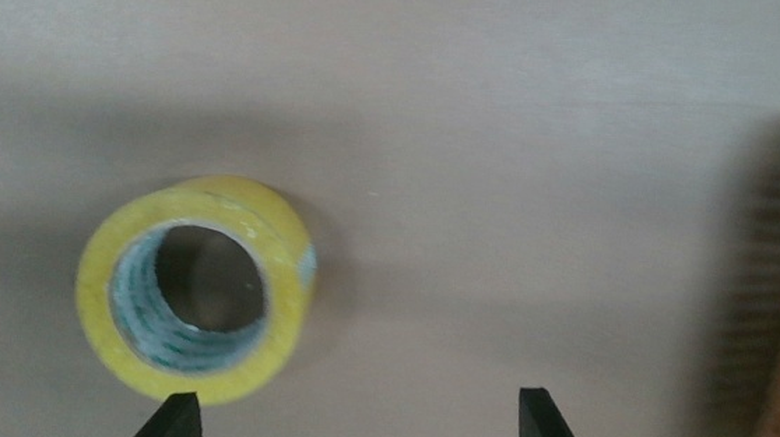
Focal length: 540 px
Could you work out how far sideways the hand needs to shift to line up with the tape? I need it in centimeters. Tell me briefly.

Something like 10.9 cm to the left.

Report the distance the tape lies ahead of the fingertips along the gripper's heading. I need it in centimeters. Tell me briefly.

About 10.8 cm.

